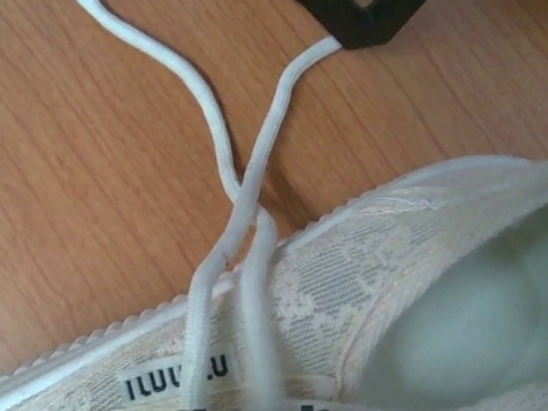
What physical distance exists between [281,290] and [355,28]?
0.089 m

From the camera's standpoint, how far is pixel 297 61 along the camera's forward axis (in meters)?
0.185

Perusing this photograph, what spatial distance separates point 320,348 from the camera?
0.108 meters

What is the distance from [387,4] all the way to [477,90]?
0.057 m

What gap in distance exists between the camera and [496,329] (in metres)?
0.145

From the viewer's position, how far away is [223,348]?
106 millimetres

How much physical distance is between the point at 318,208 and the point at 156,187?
53 millimetres

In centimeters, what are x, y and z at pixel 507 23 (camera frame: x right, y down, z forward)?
(8.4, -6.6, 20.0)

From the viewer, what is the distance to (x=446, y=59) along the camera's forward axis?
193mm

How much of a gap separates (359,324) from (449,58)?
122mm

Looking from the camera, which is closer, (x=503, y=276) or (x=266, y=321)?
(x=266, y=321)

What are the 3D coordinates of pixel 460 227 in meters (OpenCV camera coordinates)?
(0.038, 0.005, 0.111)

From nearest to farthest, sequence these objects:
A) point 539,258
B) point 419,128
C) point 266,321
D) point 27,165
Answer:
point 266,321, point 539,258, point 27,165, point 419,128

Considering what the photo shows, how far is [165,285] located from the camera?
16.2cm

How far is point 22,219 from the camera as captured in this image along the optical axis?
0.161 metres

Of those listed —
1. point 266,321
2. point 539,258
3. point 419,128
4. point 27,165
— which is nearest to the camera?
point 266,321

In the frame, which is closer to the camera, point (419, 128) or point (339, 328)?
point (339, 328)

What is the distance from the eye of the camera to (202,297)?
111 millimetres

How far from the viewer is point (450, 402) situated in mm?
139

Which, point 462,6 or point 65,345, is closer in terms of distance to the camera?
point 65,345

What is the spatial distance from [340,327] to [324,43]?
0.369 ft

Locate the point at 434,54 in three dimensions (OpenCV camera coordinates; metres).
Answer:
(0.056, -0.053, 0.193)

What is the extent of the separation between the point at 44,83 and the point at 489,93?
0.152 meters
